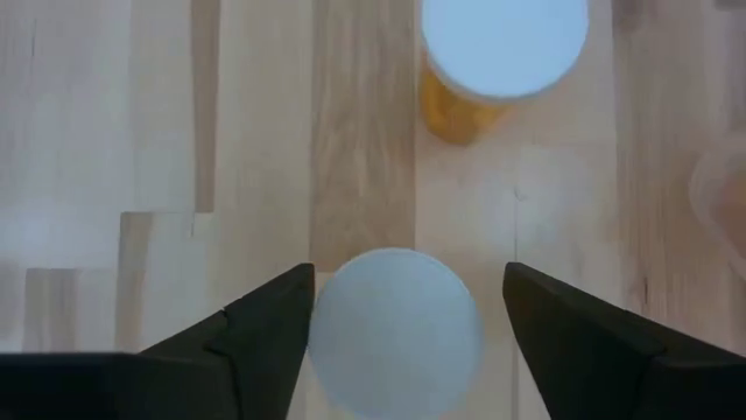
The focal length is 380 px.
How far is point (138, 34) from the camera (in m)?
0.178
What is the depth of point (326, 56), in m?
0.172
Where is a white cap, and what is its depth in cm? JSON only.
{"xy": [504, 44], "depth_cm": 10.1}
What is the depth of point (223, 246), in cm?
16.9
